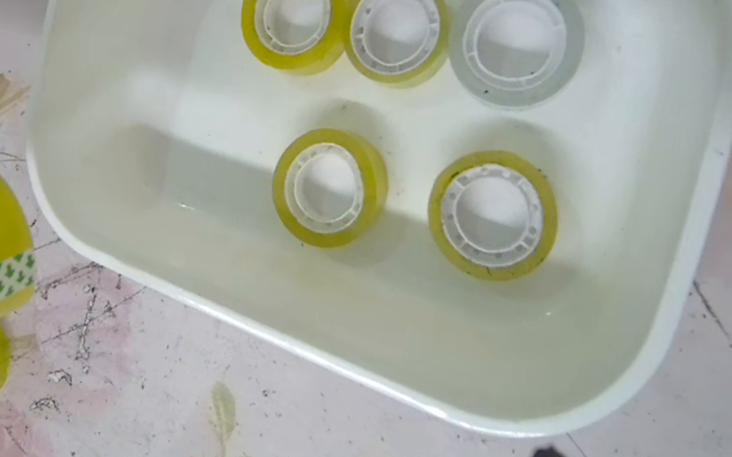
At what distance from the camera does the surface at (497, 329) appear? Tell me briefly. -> Close to 27.4 cm.
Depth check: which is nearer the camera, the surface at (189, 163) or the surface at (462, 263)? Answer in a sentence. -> The closer one is the surface at (462, 263).
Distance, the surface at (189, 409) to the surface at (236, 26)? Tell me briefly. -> Just about 17.9 cm.
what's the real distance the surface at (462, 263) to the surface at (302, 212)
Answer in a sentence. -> I'd say 6.8 cm.
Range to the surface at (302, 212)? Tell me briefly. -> 27.6 cm, roughly.
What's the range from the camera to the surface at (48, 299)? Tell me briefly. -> 33.1 cm or so.
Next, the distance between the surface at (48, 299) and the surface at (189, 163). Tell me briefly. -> ~11.7 cm
